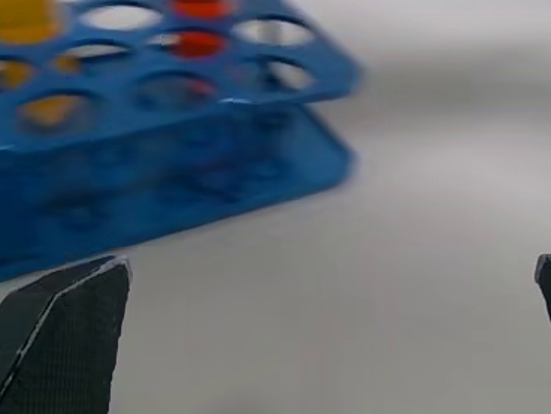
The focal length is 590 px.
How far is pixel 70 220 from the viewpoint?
0.650 ft

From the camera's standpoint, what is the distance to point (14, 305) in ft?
0.238

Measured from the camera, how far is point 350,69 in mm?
209

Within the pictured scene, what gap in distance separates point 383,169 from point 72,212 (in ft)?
0.379

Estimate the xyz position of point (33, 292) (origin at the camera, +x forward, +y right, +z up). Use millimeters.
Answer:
(76, -31, -11)

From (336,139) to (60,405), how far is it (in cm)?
18.6

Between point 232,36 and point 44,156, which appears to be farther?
point 232,36

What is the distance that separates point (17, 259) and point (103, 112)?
0.052m

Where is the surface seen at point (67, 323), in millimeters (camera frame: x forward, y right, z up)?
(75, -26, -15)

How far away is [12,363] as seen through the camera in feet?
0.205

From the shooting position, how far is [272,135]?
0.233m

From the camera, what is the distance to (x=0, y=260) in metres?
0.178

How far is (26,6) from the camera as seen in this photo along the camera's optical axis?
0.209 meters

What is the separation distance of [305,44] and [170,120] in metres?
0.070

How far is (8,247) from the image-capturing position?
17.7 cm

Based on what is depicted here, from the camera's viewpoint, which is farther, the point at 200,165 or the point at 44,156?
the point at 200,165

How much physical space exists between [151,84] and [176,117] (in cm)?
2.7

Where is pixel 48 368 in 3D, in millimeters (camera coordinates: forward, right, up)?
(69, -26, -19)

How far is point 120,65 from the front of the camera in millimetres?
208

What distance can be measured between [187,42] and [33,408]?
185 millimetres
